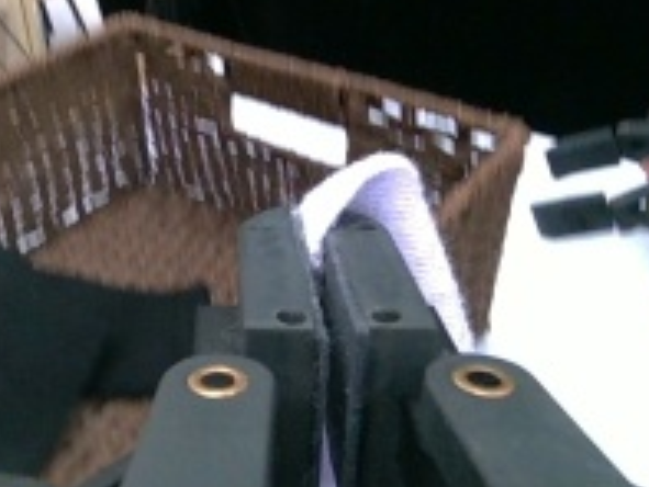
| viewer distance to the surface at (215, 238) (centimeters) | 44.6 |
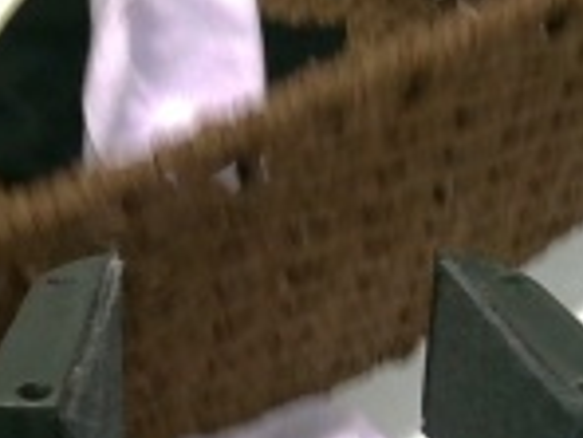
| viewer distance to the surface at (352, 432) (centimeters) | 23.6 |
